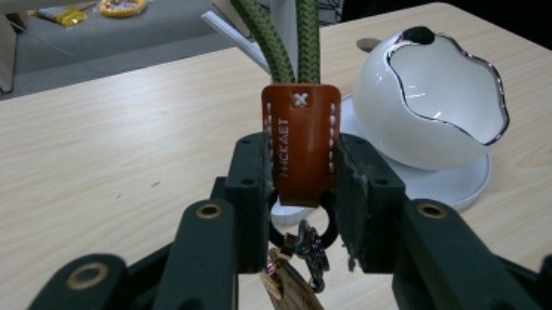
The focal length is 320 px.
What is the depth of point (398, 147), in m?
0.268
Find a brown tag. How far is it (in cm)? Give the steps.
Location: (299, 104)
Edges: (301, 83), (301, 205)
Size in pixels = 205 - 83 = 122 px
Real size: about 4.0 cm
Distance from the camera = focal length * real size / size in pixels = 320 * 4.0 / 122 = 10.5 cm
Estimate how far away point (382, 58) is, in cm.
26.6
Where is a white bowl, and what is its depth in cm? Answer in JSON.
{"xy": [431, 106], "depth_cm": 33.4}
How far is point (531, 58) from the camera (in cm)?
50.1
